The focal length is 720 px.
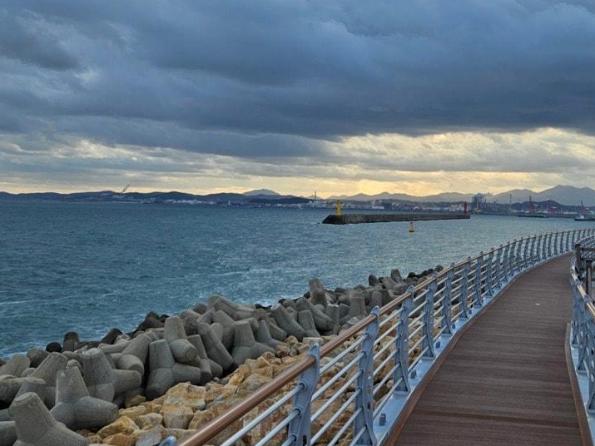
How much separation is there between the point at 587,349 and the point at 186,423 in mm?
5835

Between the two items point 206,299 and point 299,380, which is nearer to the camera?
point 299,380

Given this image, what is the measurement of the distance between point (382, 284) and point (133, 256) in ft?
129

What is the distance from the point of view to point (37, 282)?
45649 mm

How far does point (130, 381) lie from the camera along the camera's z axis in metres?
14.3

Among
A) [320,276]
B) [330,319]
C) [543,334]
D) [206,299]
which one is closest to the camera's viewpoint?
[543,334]

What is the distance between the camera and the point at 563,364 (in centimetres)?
1003

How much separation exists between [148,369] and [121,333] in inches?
274

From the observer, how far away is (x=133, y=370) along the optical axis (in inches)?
575

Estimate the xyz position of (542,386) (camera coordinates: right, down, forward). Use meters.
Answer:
(3.00, 1.99, 8.73)

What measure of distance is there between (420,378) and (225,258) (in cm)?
5495

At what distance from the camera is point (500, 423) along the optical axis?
7.17m

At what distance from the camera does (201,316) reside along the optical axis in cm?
1877

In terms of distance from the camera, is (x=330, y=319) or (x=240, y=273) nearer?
(x=330, y=319)

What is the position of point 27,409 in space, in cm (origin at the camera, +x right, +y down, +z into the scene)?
(-367, 254, 1083)

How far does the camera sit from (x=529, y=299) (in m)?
17.4

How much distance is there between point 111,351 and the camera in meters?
16.6

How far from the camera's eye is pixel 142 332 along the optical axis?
18089 mm

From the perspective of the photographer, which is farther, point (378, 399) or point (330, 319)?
point (330, 319)

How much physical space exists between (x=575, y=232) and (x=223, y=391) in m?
36.3

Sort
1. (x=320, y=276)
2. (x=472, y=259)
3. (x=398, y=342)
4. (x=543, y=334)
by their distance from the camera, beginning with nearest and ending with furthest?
(x=398, y=342) → (x=543, y=334) → (x=472, y=259) → (x=320, y=276)

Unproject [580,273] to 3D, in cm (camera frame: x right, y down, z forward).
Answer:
(876, 160, 2173)

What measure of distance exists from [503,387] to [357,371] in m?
3.39
